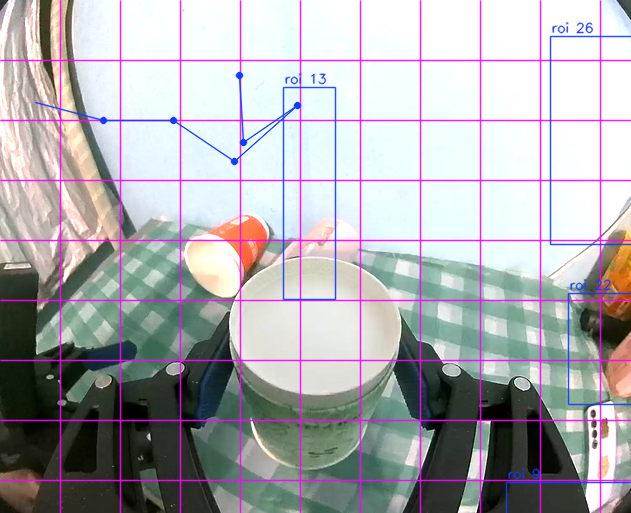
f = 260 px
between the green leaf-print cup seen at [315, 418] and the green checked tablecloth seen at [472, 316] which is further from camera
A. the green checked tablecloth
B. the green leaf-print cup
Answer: A
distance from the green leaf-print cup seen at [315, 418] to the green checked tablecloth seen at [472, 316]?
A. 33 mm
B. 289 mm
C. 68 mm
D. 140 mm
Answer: B
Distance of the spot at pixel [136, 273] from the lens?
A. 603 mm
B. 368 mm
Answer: B
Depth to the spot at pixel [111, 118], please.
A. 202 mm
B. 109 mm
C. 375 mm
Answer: C
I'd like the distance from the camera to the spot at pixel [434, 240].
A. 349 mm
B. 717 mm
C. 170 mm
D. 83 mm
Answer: A
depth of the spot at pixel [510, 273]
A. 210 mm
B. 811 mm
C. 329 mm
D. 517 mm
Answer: C
